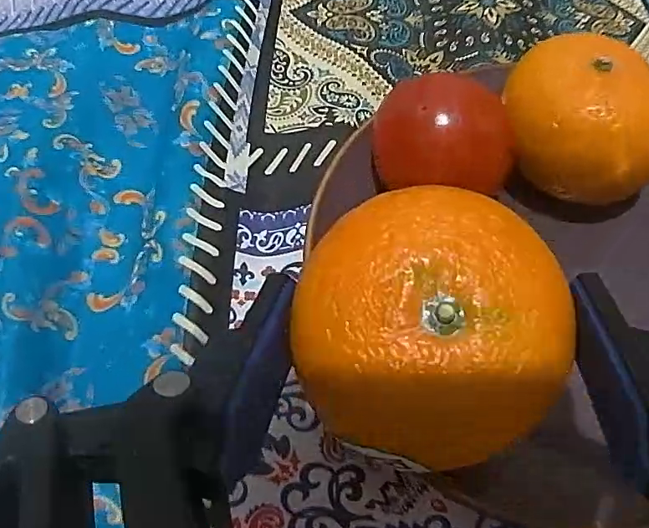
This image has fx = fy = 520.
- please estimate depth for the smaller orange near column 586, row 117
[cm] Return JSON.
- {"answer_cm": 14.3}
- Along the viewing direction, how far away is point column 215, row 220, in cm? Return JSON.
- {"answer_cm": 17.6}
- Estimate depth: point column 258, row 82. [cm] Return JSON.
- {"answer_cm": 21.5}
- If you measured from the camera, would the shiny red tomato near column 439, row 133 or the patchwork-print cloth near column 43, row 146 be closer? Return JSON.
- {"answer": "shiny red tomato"}
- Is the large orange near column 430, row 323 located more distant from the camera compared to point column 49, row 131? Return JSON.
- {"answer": false}
